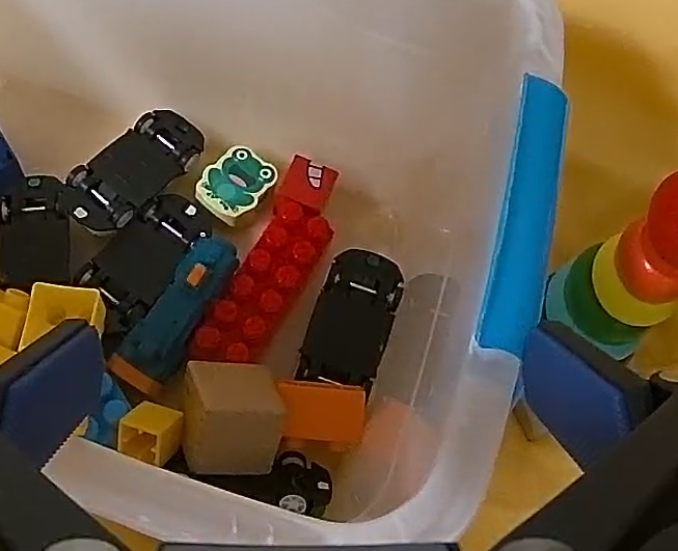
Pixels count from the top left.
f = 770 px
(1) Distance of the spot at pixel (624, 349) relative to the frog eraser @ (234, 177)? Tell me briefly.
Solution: Going straight from the frog eraser @ (234, 177) to the spot at pixel (624, 349) covers 6.4 inches.
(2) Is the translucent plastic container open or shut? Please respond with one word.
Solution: Open
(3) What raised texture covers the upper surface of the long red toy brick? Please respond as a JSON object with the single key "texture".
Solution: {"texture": "round studs"}
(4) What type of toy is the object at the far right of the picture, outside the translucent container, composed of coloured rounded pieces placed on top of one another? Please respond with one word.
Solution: Stacker
